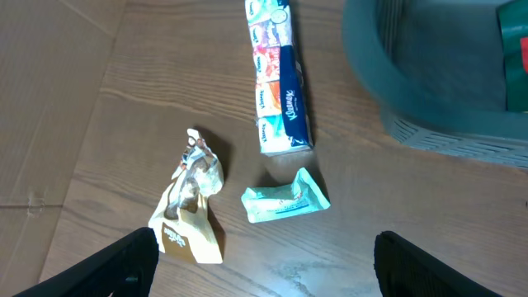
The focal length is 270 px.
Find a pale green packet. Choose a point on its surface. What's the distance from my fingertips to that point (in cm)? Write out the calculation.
Where the fingertips would meet: at (263, 243), depth ≈ 9.5 cm
Pale green packet: at (290, 200), depth ≈ 37.4 cm
Ahead = object depth - fingertip depth = 37.4 - 9.5 = 27.9 cm
Right of the fingertips ≈ 3.6 cm
Down from the fingertips ≈ 3.9 cm
Straight-line distance = √(ahead² + right² + down²) = √(27.9² + 3.6² + 3.9²) = 28.4 cm
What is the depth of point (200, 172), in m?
0.42
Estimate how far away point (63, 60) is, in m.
0.51
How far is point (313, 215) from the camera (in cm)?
41.3
